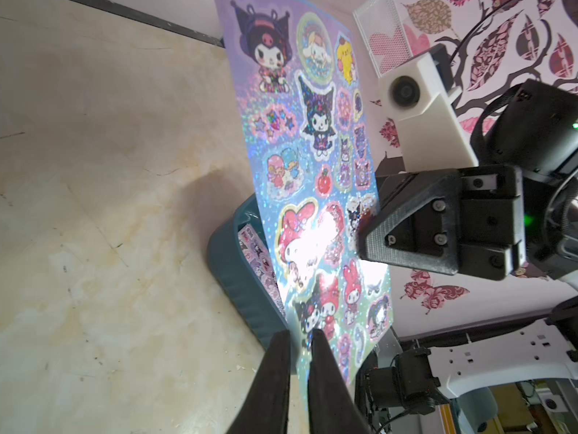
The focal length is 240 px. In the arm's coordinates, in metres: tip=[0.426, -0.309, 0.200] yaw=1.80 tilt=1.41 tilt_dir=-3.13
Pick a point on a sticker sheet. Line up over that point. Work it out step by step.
Sticker sheet: pixel (291, 52)
Going straight down, the gripper lands at: (85, 410)
Error right in the image ≈ -0.063 m, after correcting for the viewing angle (in raw pixels, the point is right of the landing spot)
Error up in the image ≈ 0.074 m
Image right, in the arm's axes = (cos(yaw), sin(yaw)) = (cos(1.80), sin(1.80)) = (-0.227, 0.974)
Image up, in the arm's axes = (-sin(yaw), cos(yaw)) = (-0.974, -0.227)
Move = error right × image right + error up × image up = -0.063 × (-0.227, 0.974) + 0.074 × (-0.974, -0.227) = (-0.058, -0.078) m
Target = tip + move = (0.426, -0.309) + (-0.058, -0.078) = (0.368, -0.387) m
Length of the move = √((-0.058)² + (-0.078)²) = 0.097 m
Lined up before moving (within 0.02 m)? 0.097 ≥ 0.02, so no
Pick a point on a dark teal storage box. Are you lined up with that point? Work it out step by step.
Dark teal storage box: pixel (231, 269)
Going straight down, the gripper lands at: (85, 410)
Error right in the image ≈ 0.064 m
Error up in the image ≈ 0.125 m
Image right, in the arm's axes = (cos(yaw), sin(yaw)) = (cos(1.80), sin(1.80)) = (-0.227, 0.974)
Image up, in the arm's axes = (-sin(yaw), cos(yaw)) = (-0.974, -0.227)
Move = error right × image right + error up × image up = 0.064 × (-0.227, 0.974) + 0.125 × (-0.974, -0.227) = (-0.136, 0.034) m
Target = tip + move = (0.426, -0.309) + (-0.136, 0.034) = (0.290, -0.275) m
Length of the move = √((-0.136)² + 0.034²) = 0.140 m
Lined up (within 0.02 m)? 0.140 ≥ 0.02, so no
